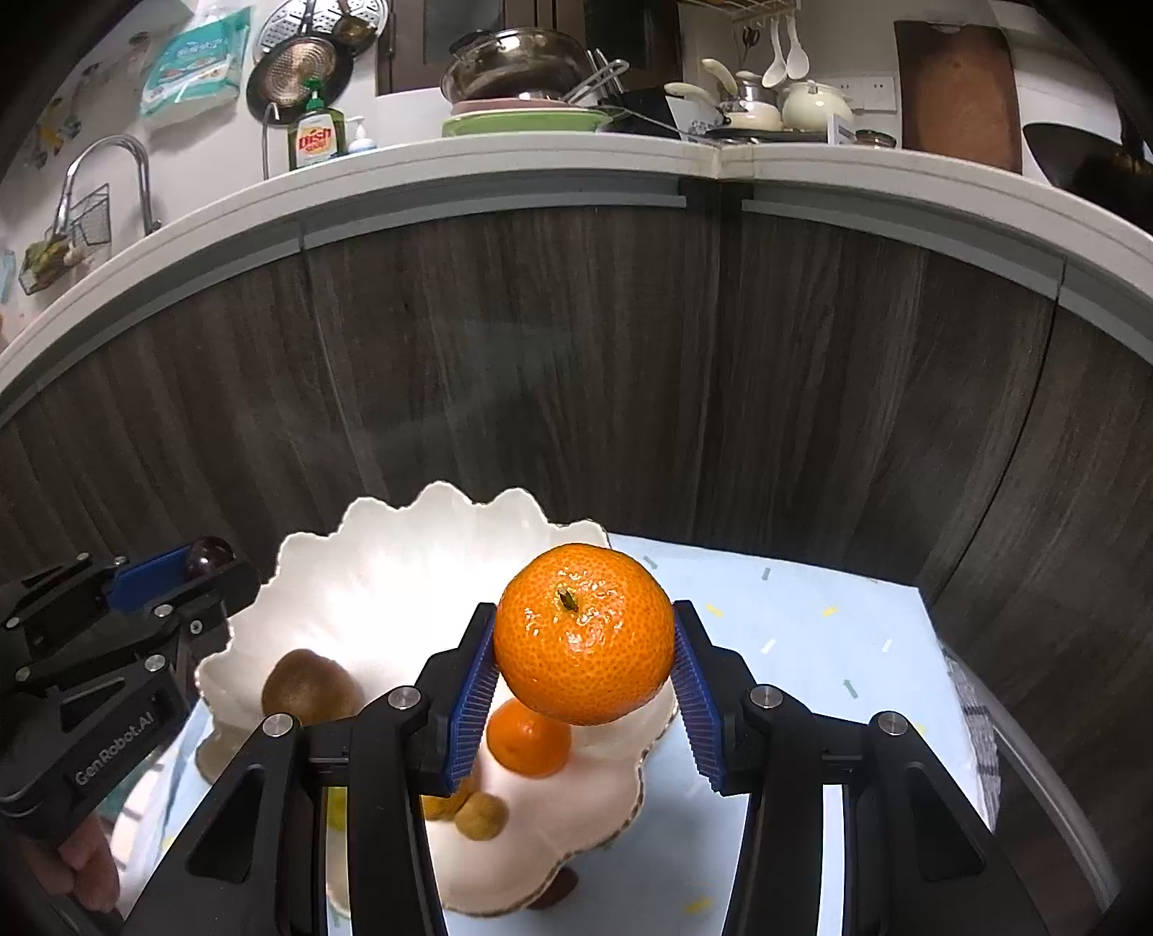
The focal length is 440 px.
Input: In the wrist camera image, does the mandarin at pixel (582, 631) need to be moved right or left to be at the white scalloped bowl at pixel (382, 592)?
Output: Left.
Input: Would you say the mandarin is farther from the viewer than the white scalloped bowl at pixel (382, 592), or closer to the viewer?
Output: Closer.
Input: Is the width of the mandarin over 0.056 metres?
Output: Nope.
